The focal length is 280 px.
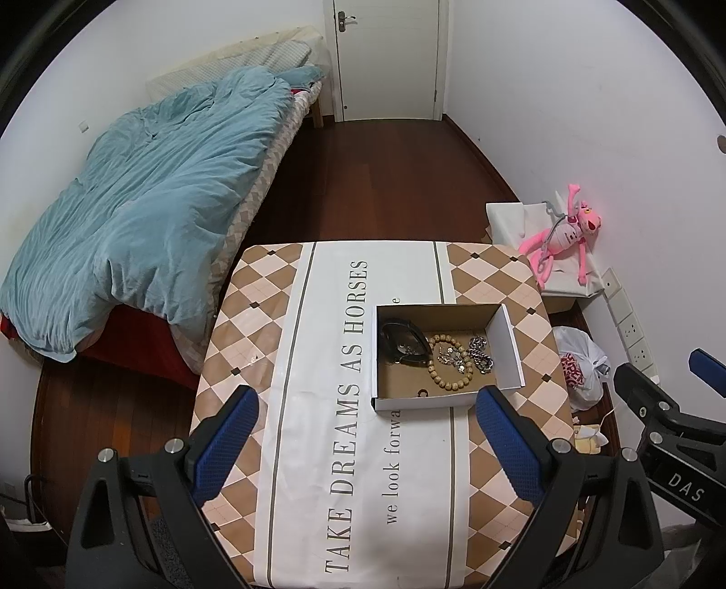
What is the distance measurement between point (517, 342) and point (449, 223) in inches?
37.91

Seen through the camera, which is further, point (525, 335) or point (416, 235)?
point (416, 235)

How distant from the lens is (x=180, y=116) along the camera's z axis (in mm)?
1121

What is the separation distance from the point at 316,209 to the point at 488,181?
3.414 ft

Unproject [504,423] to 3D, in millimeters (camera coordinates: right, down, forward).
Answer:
(50, 41, 85)

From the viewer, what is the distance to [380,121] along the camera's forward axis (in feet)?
6.654

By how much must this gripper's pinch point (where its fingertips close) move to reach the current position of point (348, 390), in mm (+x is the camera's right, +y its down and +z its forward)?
(-24, 77, 236)

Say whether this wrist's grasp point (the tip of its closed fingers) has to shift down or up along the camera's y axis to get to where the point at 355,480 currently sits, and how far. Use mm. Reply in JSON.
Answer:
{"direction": "down", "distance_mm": 179}

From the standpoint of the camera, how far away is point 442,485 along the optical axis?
0.948 feet

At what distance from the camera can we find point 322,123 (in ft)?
6.417

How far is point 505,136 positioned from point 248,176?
4.411 feet

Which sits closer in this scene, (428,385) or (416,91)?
(428,385)

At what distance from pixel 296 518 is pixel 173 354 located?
42.6 cm

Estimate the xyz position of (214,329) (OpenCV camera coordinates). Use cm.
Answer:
(-25.8, 3.6, 42.4)

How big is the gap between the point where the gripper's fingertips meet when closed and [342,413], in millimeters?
243

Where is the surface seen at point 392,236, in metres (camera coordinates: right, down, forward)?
(0.117, -0.313, 1.183)

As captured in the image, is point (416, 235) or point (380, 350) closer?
point (380, 350)

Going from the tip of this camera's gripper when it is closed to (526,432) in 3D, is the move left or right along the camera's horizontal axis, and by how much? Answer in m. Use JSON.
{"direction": "right", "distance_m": 0.054}

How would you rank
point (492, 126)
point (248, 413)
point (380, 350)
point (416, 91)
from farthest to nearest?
point (416, 91) > point (492, 126) > point (380, 350) > point (248, 413)

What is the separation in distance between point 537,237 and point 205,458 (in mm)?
1055

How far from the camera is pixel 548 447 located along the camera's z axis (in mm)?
66

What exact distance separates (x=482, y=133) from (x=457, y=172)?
37.2 centimetres

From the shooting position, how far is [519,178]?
114.7 centimetres

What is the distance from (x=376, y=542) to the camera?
0.251 m

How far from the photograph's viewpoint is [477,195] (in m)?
1.363

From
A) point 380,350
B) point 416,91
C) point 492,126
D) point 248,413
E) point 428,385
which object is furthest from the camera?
point 416,91

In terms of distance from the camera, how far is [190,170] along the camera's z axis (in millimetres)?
491
